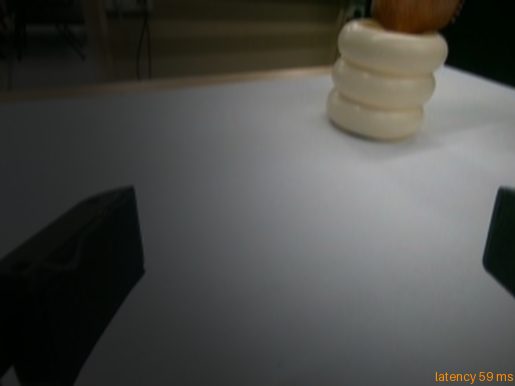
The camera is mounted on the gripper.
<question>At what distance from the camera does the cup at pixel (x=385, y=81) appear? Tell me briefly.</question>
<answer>Its depth is about 309 mm.</answer>
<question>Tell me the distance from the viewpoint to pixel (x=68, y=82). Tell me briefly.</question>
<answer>Close to 2364 mm.</answer>
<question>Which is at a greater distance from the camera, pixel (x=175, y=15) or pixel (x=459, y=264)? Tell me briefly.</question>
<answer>That's pixel (x=175, y=15).</answer>
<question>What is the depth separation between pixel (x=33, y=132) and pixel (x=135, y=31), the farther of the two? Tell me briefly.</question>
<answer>1090 mm, approximately.</answer>
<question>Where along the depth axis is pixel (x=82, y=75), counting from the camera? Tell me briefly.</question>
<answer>Close to 2518 mm.</answer>
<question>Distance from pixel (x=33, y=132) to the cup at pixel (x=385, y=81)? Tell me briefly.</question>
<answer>Just about 310 mm.</answer>
